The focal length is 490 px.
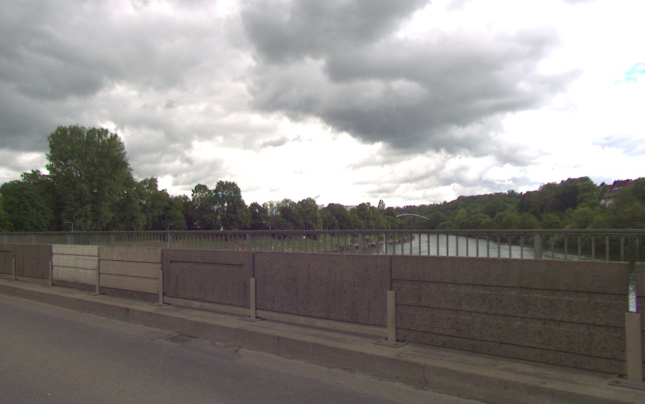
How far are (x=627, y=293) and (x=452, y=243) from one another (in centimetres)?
271

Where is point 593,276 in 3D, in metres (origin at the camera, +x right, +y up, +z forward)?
(2.19, -0.59, 4.13)

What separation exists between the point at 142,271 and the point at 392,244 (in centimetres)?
425

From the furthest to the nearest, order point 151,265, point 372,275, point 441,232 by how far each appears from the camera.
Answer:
point 151,265 → point 441,232 → point 372,275

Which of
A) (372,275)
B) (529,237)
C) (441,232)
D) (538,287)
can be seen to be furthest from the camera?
(441,232)

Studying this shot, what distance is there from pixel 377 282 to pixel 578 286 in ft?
6.18

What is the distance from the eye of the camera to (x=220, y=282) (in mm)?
6847

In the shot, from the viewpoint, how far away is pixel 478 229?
20.4 feet

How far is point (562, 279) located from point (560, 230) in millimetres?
1602

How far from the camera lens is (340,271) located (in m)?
5.60

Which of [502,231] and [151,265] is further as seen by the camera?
[151,265]

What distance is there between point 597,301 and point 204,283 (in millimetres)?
4929

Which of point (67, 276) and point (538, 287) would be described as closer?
point (538, 287)

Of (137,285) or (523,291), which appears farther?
(137,285)

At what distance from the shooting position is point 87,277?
935 cm

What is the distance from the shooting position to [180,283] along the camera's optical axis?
7444mm

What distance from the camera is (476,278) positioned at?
4658 millimetres

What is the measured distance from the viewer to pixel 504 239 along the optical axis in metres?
6.12

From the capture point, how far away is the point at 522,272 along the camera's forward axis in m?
4.41

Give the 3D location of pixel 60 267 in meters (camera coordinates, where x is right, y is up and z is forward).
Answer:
(-5.57, -1.35, 10.10)

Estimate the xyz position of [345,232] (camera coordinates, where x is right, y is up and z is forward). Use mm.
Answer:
(338, -448, 7471)

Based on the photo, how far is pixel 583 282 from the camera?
4137 millimetres

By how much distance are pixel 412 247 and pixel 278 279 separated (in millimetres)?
1939
